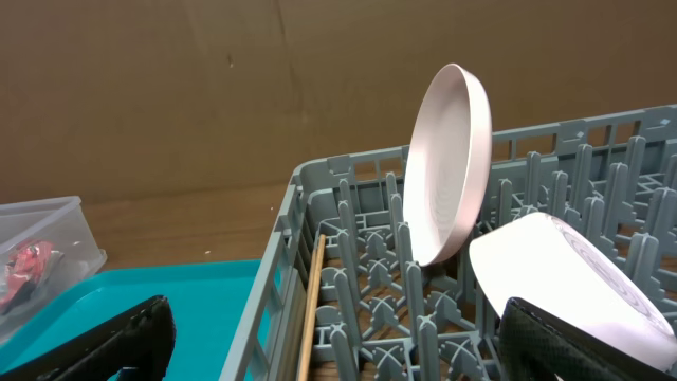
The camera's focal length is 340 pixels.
> How far off is the spot at (586,349) from whoever took this picture, in cm?
Approximately 6.5 centimeters.
> Determine whether the chopstick at pixel (312,308) or the spot at (422,166) is closer to the camera.
The chopstick at pixel (312,308).
> What depth does the camera see the spot at (553,110) at, in cm?
Approximately 54.2 centimeters.
> Not the pixel distance, the real one: how far is the spot at (255,240) from the chopstick at pixel (312,308), in cm?
Approximately 20.5 centimeters.
> Please report the distance between the lens and the spot at (510,147). Report lengths in cm.
Approximately 41.0 centimeters.
> What is the depth value of the spot at (46,189), in cm?
Approximately 72.9 centimeters.
